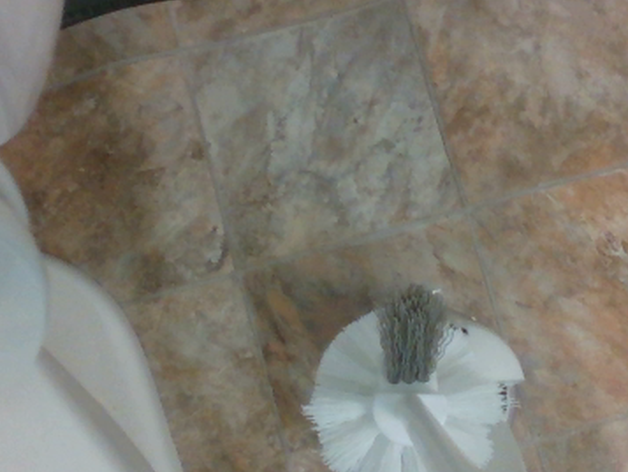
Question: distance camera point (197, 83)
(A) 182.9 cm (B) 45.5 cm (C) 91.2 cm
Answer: C

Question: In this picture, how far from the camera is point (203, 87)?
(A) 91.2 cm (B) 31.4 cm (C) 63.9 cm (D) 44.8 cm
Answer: A

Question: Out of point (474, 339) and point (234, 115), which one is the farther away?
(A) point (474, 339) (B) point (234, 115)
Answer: B

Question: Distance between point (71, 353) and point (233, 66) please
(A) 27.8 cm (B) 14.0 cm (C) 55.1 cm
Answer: A

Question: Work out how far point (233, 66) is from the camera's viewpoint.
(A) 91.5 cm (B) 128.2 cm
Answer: A

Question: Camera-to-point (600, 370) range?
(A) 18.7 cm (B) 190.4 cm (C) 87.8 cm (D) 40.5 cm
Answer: C

